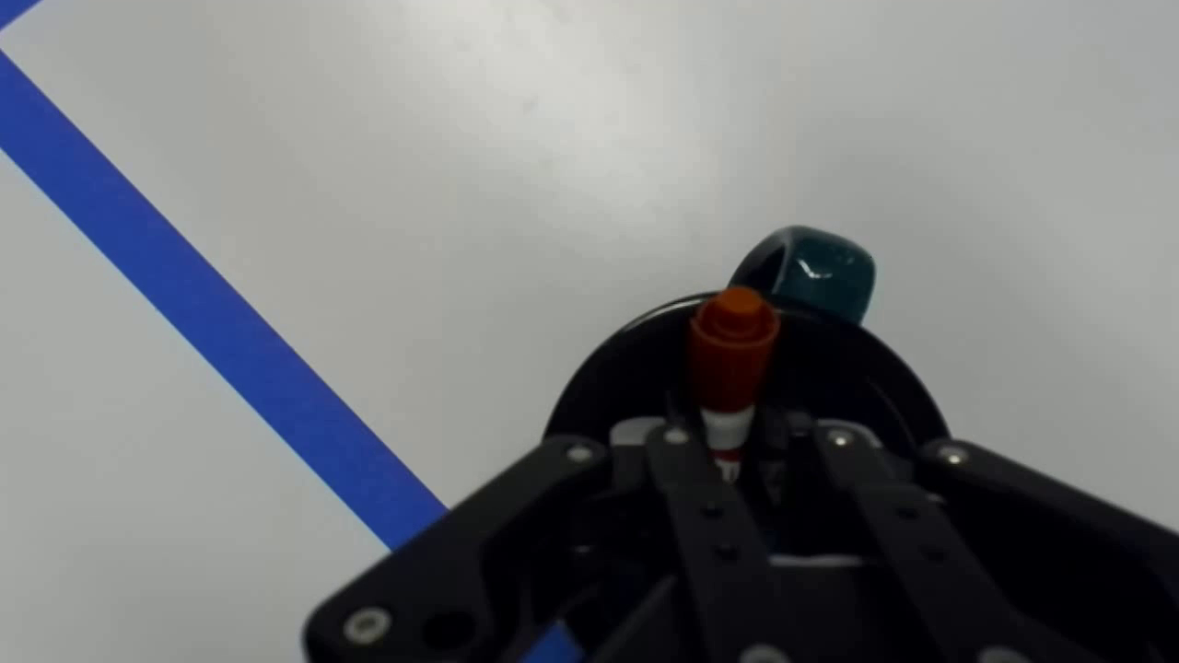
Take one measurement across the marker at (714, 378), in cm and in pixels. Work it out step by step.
Real size ≈ 1.6 cm
Opposite edges: (689, 371), (757, 390)
Apparent size = sqrt((757 - 689)^2 + (390 - 371)^2) = 71 px
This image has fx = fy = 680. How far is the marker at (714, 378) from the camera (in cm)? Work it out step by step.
Depth = focal length * real size / apparent size = 680 * 1.6 / 71 = 15.3 cm
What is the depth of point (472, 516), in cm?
10.2
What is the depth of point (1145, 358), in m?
0.26
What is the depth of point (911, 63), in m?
0.27
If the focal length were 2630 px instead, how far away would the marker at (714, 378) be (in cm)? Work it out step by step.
Depth = focal length * real size / apparent size = 2630 * 1.6 / 71 = 59.3 cm
